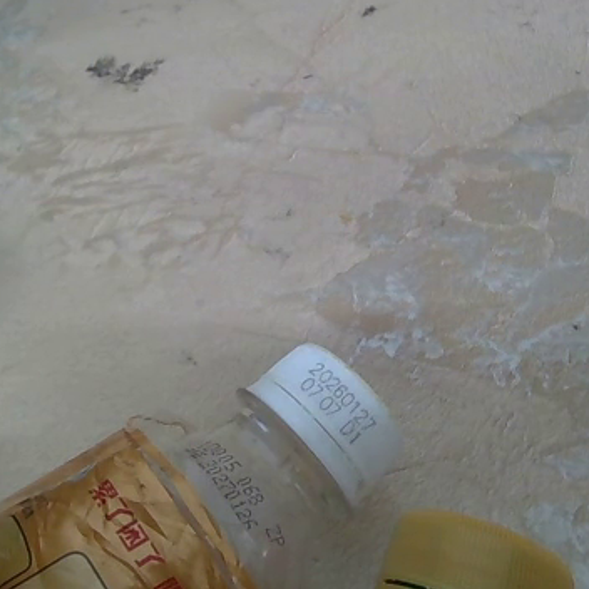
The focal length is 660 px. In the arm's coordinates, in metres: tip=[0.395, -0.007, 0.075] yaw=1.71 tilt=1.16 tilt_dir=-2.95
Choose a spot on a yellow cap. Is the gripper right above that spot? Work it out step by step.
Yellow cap: pixel (471, 584)
Going straight down, the gripper lands at: (313, 514)
Offset right in the image: about 0.024 m
Offset up in the image: about -0.012 m
Image right, in the arm's axes = (cos(yaw), sin(yaw)) = (cos(1.71), sin(1.71)) = (-0.139, 0.990)
Image up, in the arm's axes = (-sin(yaw), cos(yaw)) = (-0.990, -0.139)
Move = offset right * image right + offset up * image up = 0.024 * (-0.139, 0.990) + (-0.012) * (-0.990, -0.139) = (0.009, 0.025) m
Target = tip + move = (0.395, -0.007) + (0.009, 0.025) = (0.404, 0.018) m
Distance to move = sqrt(0.009^2 + 0.025^2) = 0.027 m
Lined up (within 0.02 m)? 0.027 >= 0.02, so no
